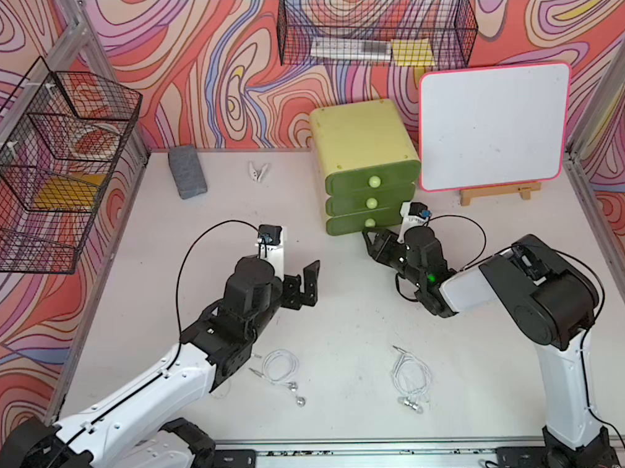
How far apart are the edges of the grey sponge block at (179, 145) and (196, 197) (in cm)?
16.9
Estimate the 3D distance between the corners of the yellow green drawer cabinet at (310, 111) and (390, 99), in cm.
17.4
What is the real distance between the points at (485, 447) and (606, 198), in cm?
69.3
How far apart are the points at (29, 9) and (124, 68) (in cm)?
25.1
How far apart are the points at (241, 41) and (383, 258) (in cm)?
57.3
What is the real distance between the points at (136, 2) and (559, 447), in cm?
110.6
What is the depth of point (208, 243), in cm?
69.6
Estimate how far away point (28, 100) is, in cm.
77.3
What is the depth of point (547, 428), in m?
0.671
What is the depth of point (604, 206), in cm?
115.4
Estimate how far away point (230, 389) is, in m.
0.845
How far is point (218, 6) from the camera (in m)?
0.960
